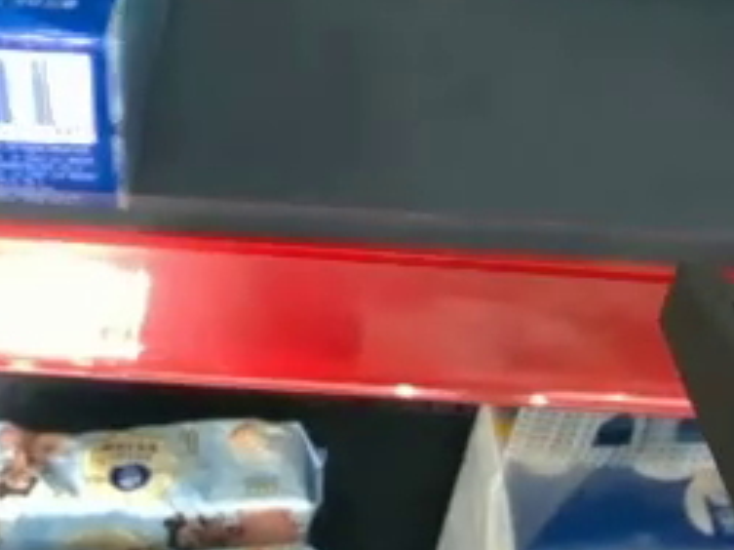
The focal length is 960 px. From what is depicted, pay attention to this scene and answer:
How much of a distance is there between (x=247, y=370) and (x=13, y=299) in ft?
0.203

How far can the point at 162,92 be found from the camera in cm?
27.3

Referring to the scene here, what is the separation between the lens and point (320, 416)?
706mm

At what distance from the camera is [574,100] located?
0.302 m

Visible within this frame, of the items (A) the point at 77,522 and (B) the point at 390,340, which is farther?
(A) the point at 77,522

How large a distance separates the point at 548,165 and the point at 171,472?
362mm

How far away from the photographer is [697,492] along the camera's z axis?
18.43 inches

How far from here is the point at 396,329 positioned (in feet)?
0.807

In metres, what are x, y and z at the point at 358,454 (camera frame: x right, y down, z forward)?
(-0.008, 0.129, 0.689)

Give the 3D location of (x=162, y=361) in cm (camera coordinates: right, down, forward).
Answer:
(-5.3, 2.2, 23.9)

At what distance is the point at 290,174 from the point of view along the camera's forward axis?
0.829 ft

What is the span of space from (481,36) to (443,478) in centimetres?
42.5

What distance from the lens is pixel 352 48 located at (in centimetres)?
30.9

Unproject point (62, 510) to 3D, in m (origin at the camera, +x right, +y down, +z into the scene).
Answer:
(-0.178, 0.137, 0.534)

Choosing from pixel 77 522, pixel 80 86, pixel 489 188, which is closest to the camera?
pixel 80 86

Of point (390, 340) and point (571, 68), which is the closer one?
point (390, 340)

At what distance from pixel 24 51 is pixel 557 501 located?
0.340m

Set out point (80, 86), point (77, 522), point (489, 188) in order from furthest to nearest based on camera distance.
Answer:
point (77, 522)
point (489, 188)
point (80, 86)

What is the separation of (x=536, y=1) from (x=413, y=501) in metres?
0.411

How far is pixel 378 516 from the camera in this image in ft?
2.163

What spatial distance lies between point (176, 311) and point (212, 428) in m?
0.367

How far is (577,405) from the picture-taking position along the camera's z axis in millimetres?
258

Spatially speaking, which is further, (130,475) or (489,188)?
(130,475)
